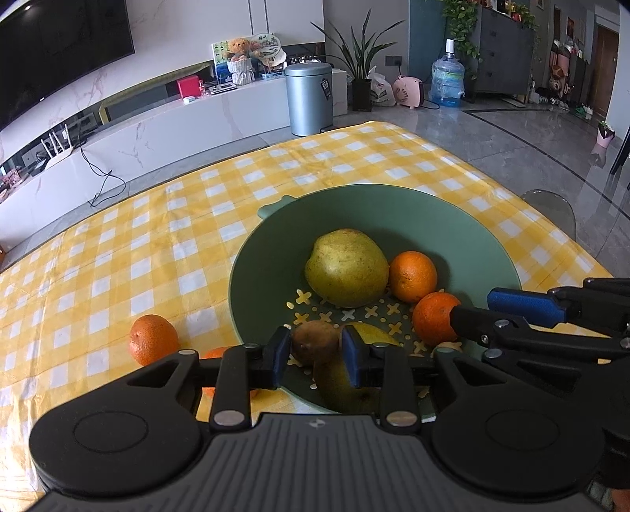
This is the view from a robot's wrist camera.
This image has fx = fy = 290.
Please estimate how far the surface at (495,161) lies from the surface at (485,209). 1299 mm
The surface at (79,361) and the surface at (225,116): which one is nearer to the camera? the surface at (79,361)
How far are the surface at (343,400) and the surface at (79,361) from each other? 281 mm
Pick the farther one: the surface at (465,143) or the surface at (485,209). the surface at (465,143)
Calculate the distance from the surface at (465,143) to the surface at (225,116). 1388 mm
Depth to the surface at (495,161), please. 1306 mm
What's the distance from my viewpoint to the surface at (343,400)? 140 mm
